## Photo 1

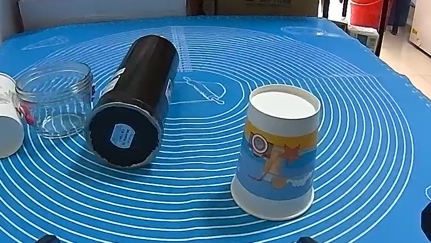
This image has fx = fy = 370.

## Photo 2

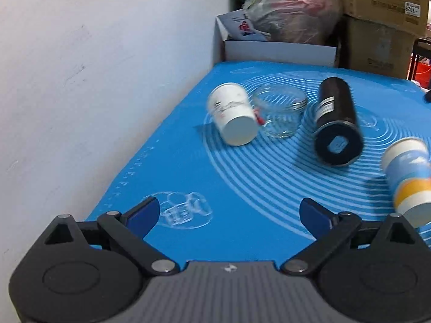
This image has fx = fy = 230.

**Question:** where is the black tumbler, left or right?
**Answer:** right

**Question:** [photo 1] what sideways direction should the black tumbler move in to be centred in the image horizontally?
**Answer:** right

